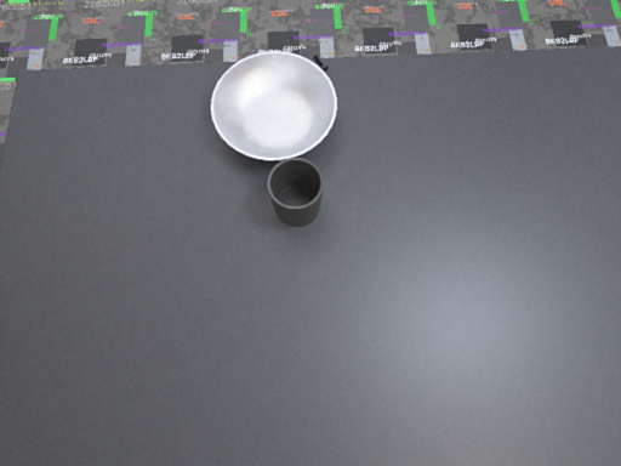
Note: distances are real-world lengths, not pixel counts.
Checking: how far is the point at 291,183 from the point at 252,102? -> 138mm.
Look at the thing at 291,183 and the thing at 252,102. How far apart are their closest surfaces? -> 18mm.
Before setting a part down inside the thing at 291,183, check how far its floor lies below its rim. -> 66mm.
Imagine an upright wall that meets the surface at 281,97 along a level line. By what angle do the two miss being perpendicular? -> 2°.
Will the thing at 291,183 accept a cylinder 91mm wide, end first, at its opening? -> No.
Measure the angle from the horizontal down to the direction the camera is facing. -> 72°.
